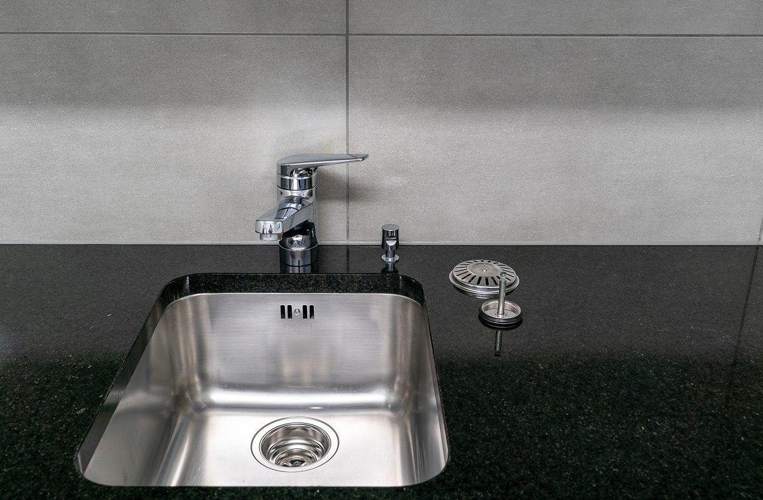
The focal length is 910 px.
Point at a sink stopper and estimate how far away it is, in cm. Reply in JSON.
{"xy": [500, 308], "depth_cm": 101.4}
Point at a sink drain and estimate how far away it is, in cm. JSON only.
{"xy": [294, 444], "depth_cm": 106.2}
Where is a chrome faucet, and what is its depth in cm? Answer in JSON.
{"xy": [297, 207], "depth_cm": 107.9}
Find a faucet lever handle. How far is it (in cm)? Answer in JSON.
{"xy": [308, 166], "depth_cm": 108.2}
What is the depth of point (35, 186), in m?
1.154
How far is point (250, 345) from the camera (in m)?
1.119
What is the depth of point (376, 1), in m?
1.078
